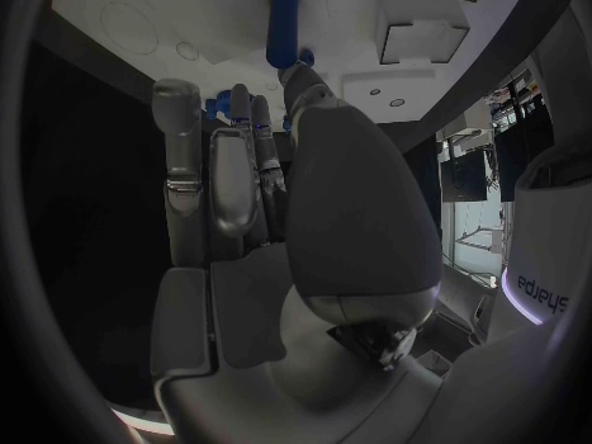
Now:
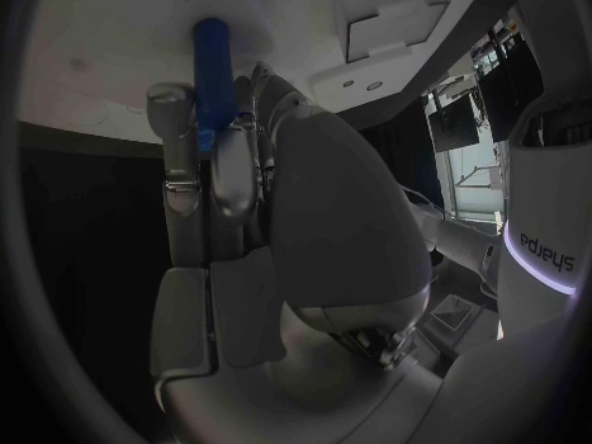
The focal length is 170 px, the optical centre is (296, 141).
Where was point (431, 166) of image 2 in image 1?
[437, 213]
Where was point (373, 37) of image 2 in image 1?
[405, 45]
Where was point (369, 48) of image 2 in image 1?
[400, 56]
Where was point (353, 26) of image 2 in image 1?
[392, 28]
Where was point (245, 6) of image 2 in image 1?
out of view
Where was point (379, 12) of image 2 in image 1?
[413, 23]
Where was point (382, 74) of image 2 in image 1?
[406, 91]
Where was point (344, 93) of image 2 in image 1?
[369, 101]
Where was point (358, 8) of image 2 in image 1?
[397, 16]
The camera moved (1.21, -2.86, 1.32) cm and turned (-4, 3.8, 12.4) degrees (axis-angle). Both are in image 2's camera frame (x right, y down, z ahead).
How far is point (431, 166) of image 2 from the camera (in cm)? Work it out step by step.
In image 1: (437, 213)
Lens distortion: too large to triangulate
Estimated depth: about 116.3 cm
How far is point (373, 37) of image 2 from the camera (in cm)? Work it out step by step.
In image 1: (405, 45)
Lens distortion: too large to triangulate
Estimated depth: about 9.1 cm
